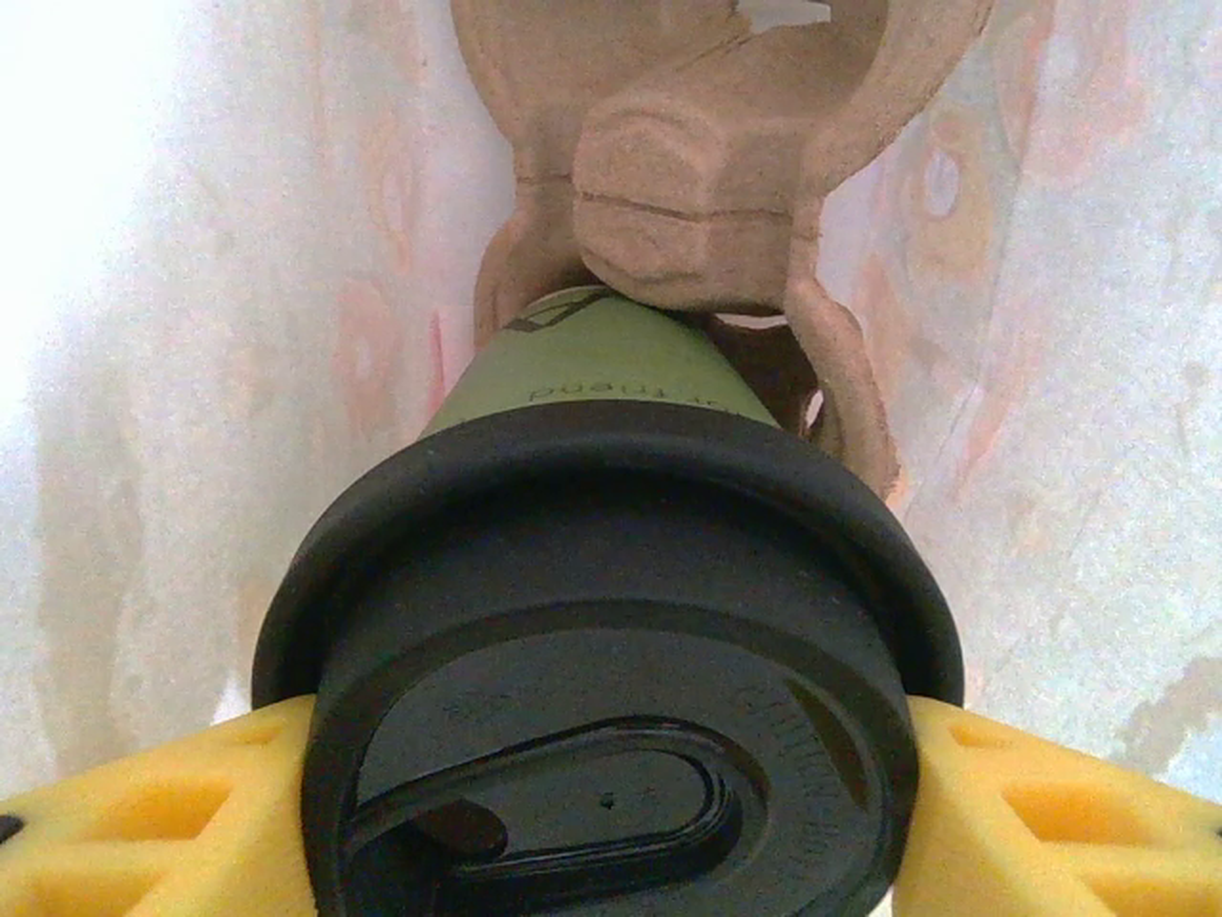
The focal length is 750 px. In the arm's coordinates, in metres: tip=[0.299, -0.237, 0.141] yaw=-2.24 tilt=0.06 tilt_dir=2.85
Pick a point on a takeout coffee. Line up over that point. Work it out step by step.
Takeout coffee: at (602, 575)
Where the gripper would land: (611, 738)
Offset right in the picture ≈ 0.000 m
Offset up in the picture ≈ 0.033 m
Picture right, in the arm's axes = (cos(yaw), sin(yaw)) = (cos(-2.24), sin(-2.24)) = (-0.620, -0.784)
Picture up, in the arm's axes = (-sin(yaw), cos(yaw)) = (0.784, -0.620)
Move = offset right × picture right + offset up × picture up = 0.000 × (-0.620, -0.784) + 0.033 × (0.784, -0.620) = (0.026, -0.020) m
Target = tip + move = (0.299, -0.237) + (0.026, -0.020) = (0.325, -0.257) m
Length of the move = √(0.026² + (-0.020)²) = 0.033 m
Lined up before moving (within 0.02 m)? 0.033 ≥ 0.02, so no
